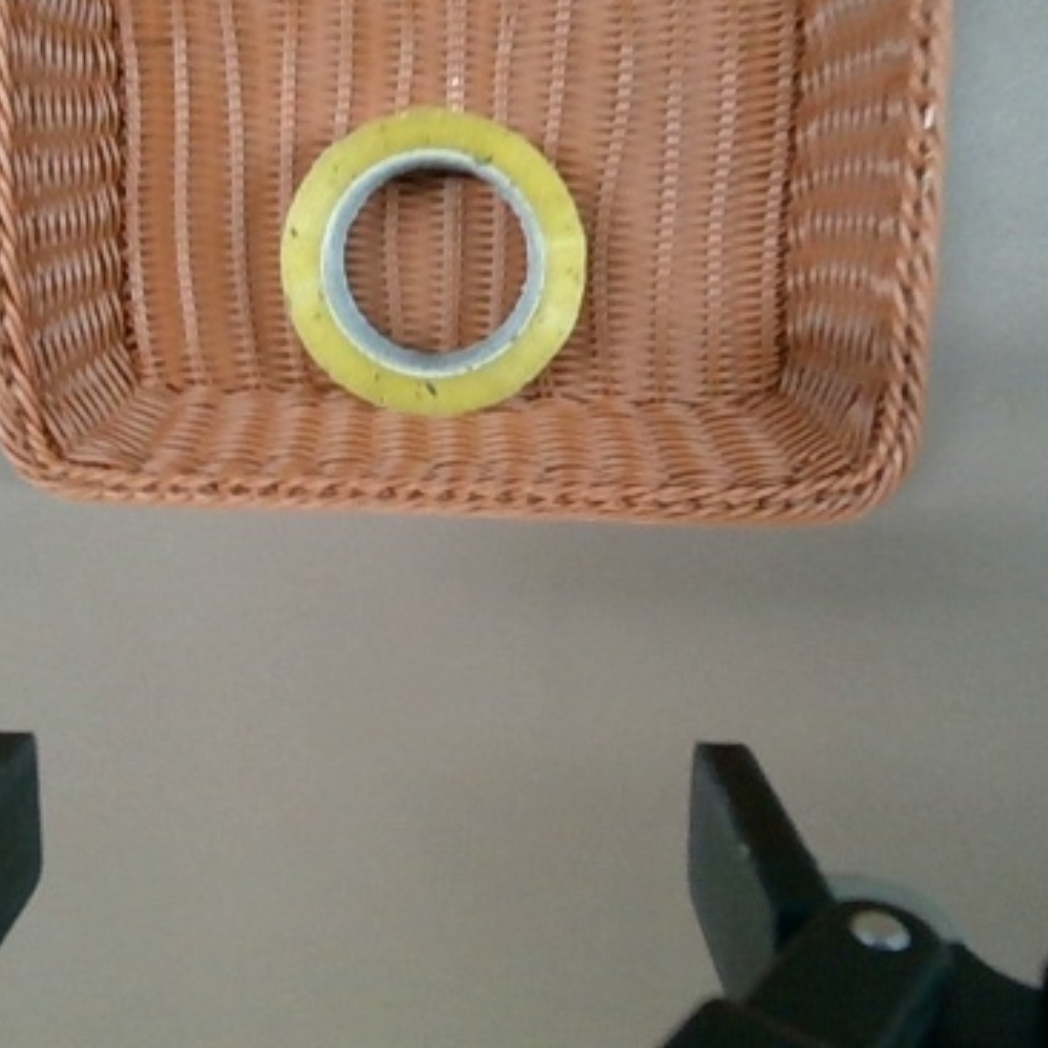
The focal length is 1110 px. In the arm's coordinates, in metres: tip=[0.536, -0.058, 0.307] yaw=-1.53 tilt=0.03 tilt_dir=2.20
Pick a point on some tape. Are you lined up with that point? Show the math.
Tape: at (479, 373)
Where the gripper would land: (427, 477)
Gap right in the picture ≈ 0.020 m
Gap up in the picture ≈ 0.039 m
Picture right, in the arm's axes = (cos(yaw), sin(yaw)) = (cos(-1.53), sin(-1.53)) = (0.041, -0.999)
Picture up, in the arm's axes = (-sin(yaw), cos(yaw)) = (0.999, 0.041)
Move = gap right × picture right + gap up × picture up = 0.020 × (0.041, -0.999) + 0.039 × (0.999, 0.041) = (0.040, -0.018) m
Target = tip + move = (0.536, -0.058) + (0.040, -0.018) = (0.576, -0.076) m
Length of the move = √(0.040² + (-0.018)²) = 0.044 m
Lined up (within 0.02 m)? 0.044 ≥ 0.02, so no
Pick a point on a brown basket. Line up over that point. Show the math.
Brown basket: at (702, 7)
Where the gripper would land: (427, 477)
Gap right in the picture ≈ 0.111 m
Gap up in the picture ≈ 0.180 m
Picture right, in the arm's axes = (cos(yaw), sin(yaw)) = (cos(-1.53), sin(-1.53)) = (0.041, -0.999)
Picture up, in the arm's axes = (-sin(yaw), cos(yaw)) = (0.999, 0.041)
Move = gap right × picture right + gap up × picture up = 0.111 × (0.041, -0.999) + 0.180 × (0.999, 0.041) = (0.184, -0.104) m
Target = tip + move = (0.536, -0.058) + (0.184, -0.104) = (0.720, -0.162) m
Length of the move = √(0.184² + (-0.104)²) = 0.211 m
Lined up before moving (within 0.02 m)? 0.211 ≥ 0.02, so no
